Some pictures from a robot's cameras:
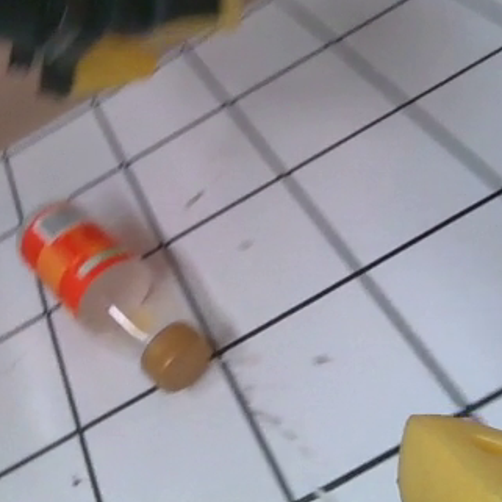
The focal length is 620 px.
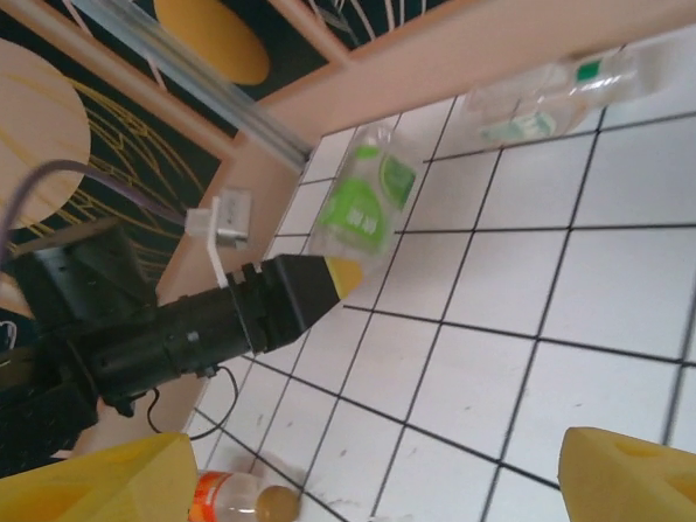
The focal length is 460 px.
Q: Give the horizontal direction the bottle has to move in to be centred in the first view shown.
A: right
